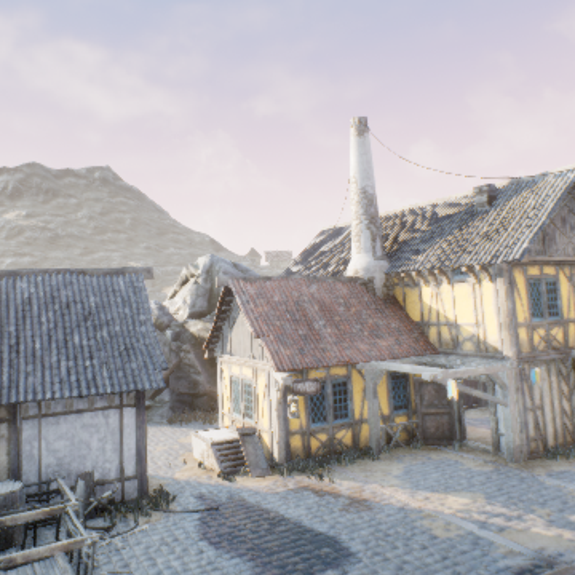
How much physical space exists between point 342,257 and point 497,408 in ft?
30.3

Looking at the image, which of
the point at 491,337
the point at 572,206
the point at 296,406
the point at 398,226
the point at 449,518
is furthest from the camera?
the point at 398,226

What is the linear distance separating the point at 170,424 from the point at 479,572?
13856 millimetres

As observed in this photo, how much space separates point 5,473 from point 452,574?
952 centimetres

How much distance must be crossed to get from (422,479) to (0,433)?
36.0 feet

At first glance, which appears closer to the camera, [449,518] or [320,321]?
[449,518]

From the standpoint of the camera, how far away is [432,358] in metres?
17.7

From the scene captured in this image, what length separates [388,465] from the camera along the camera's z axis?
53.2 ft

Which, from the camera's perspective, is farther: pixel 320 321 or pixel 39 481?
pixel 320 321

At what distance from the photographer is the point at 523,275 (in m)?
17.2

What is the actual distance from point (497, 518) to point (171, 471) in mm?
8585

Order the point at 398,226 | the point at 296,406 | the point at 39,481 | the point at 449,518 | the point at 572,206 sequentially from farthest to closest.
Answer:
the point at 398,226 > the point at 572,206 > the point at 296,406 > the point at 449,518 > the point at 39,481

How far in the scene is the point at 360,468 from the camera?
15.9 metres

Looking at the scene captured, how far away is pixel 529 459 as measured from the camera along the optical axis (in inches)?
658

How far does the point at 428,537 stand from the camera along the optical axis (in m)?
11.5

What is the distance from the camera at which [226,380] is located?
18541 millimetres

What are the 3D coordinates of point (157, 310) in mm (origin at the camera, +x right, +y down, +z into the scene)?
(-6566, 1134, 24818)

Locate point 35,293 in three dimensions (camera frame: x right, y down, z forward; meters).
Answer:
(-6.69, 0.16, 12.75)

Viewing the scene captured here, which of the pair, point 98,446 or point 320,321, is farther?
point 320,321

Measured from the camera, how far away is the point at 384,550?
10.9 meters

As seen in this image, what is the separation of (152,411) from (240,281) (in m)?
8.46

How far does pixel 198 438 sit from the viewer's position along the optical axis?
16.5m

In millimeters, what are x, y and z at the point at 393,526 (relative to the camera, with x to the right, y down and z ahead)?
(2186, 5159, 12033)
